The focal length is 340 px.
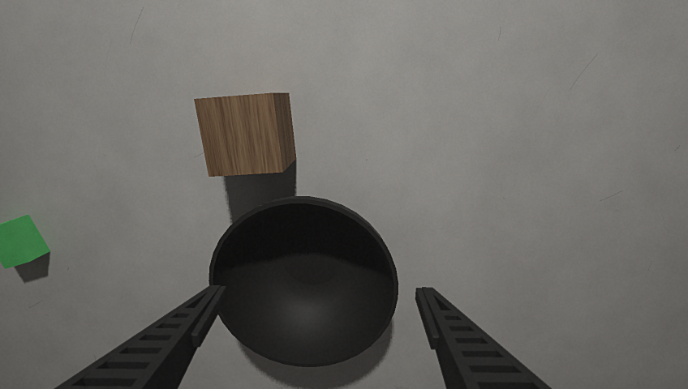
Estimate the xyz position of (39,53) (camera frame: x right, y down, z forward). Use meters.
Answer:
(-0.222, -0.102, 0.250)

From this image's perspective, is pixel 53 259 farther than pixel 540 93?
Yes

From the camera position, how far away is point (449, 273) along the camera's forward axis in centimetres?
28.5

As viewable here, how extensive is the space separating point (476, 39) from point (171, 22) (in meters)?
0.212

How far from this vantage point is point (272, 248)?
280 millimetres

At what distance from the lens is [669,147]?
249 mm

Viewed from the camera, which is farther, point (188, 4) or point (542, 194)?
point (542, 194)

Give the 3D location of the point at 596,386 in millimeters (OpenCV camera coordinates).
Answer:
(229, 175, 311)

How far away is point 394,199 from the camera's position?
269 mm

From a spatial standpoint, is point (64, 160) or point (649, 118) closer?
point (649, 118)

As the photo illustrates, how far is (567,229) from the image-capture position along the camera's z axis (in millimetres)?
270

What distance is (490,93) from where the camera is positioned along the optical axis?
9.60 inches

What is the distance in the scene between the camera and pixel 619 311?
0.289 meters

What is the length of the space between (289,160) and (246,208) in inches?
2.64

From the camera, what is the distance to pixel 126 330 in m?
0.316

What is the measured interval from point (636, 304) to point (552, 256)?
0.283 feet

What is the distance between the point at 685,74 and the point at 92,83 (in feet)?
1.382
